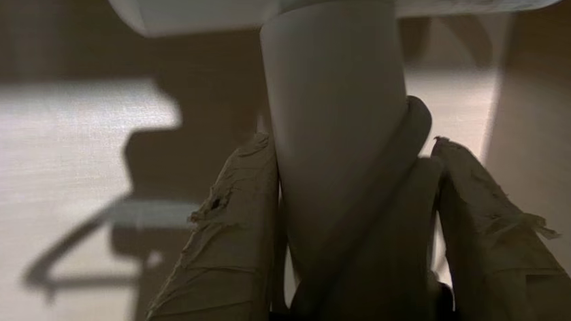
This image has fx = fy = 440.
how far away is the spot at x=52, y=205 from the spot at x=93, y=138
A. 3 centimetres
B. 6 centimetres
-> A. 3 centimetres
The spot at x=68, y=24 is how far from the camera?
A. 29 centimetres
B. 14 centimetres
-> B. 14 centimetres
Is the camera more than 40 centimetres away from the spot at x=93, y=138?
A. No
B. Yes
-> A. No
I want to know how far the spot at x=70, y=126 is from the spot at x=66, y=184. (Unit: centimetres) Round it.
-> 2 centimetres
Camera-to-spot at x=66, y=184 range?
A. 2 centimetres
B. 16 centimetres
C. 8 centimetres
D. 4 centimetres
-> B. 16 centimetres
